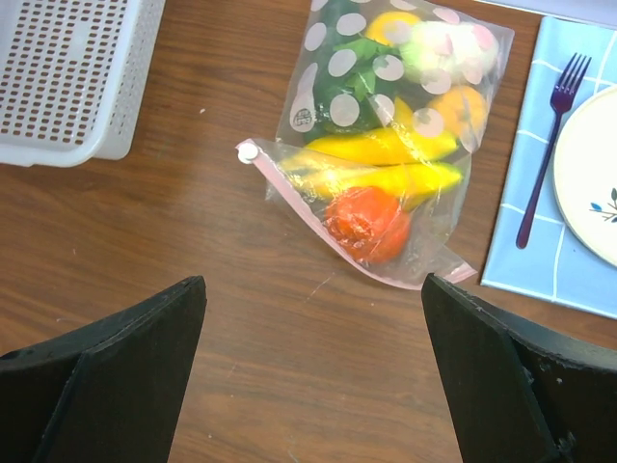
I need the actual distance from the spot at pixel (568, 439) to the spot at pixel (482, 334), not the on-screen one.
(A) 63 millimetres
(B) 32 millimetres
(B)
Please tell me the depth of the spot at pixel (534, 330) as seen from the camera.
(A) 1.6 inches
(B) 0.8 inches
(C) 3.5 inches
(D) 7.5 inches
(C)
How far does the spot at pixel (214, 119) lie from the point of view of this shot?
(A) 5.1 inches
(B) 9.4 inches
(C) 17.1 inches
(C)
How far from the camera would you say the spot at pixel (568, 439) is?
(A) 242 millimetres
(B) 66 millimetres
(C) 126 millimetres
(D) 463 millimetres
(B)
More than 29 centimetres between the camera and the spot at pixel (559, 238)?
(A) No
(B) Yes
(B)
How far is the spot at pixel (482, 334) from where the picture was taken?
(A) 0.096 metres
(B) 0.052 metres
(A)
